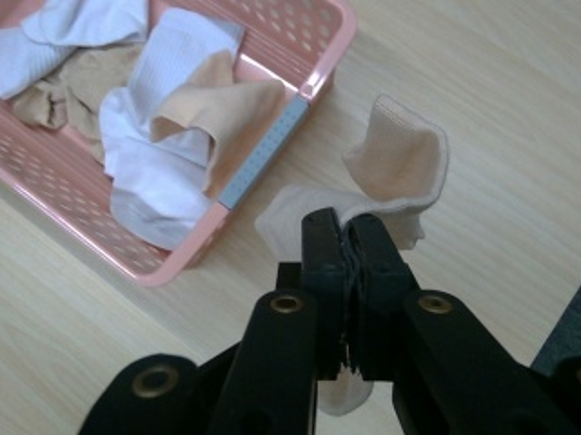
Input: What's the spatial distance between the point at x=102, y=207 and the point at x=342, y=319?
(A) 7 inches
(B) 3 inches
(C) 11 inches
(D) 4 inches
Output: C
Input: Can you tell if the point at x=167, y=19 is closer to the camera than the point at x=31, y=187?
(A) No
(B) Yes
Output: A
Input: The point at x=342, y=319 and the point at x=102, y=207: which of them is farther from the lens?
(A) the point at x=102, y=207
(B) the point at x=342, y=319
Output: A
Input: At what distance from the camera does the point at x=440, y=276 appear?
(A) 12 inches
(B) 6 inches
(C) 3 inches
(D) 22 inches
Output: A
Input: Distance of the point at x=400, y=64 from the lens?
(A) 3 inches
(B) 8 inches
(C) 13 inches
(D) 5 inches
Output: C
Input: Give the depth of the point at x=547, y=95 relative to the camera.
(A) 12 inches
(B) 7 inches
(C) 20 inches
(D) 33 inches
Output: A
